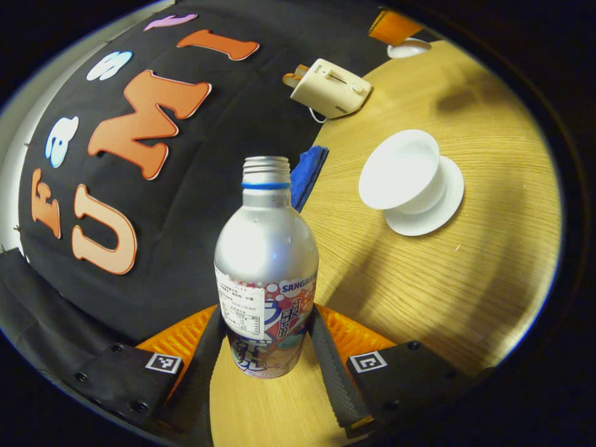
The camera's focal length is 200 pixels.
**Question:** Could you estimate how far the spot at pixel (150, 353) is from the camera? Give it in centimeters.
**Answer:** 5.1 cm

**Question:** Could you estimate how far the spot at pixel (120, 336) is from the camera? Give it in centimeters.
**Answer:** 39.9 cm

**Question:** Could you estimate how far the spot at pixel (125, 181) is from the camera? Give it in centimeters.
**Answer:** 35.6 cm

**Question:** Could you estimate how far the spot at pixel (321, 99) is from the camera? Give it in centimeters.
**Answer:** 36.8 cm

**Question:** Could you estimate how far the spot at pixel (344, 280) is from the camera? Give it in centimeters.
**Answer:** 18.5 cm

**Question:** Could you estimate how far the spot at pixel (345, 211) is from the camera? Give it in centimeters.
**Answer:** 25.4 cm

